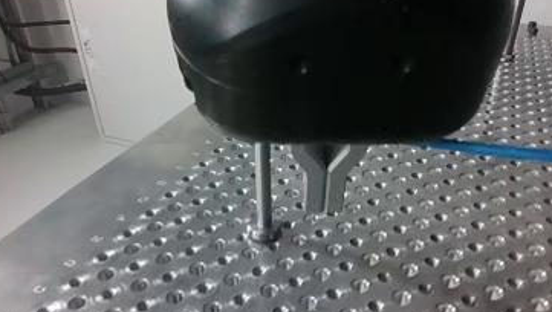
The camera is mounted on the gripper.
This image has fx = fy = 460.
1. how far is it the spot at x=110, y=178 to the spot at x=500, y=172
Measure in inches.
about 10.3 inches
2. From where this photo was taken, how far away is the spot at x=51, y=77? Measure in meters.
about 1.956 meters
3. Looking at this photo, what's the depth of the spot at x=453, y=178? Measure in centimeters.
about 30.6 centimeters
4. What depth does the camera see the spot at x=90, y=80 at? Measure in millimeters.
about 1646 millimeters
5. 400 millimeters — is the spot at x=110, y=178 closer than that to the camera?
yes
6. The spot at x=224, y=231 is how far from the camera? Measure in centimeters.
about 26.3 centimeters
